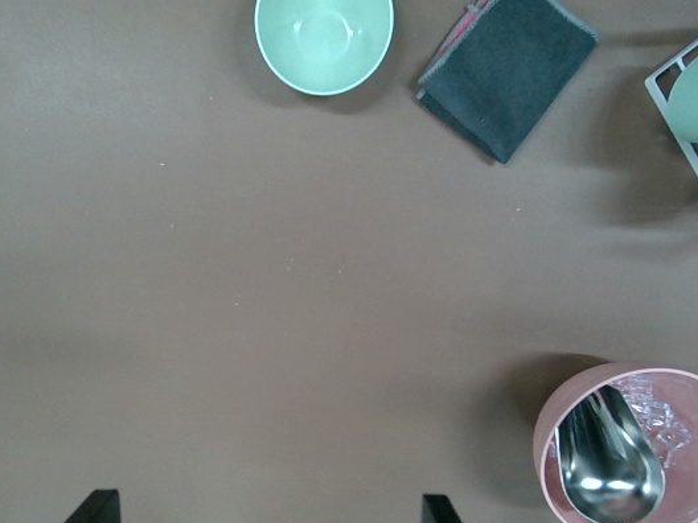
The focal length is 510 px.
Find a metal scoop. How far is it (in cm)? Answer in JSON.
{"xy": [612, 474], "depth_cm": 52.2}
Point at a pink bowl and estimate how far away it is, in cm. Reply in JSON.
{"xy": [697, 474], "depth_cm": 53.8}
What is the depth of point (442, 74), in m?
0.474
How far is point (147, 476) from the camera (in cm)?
62.8
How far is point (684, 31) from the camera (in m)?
0.482
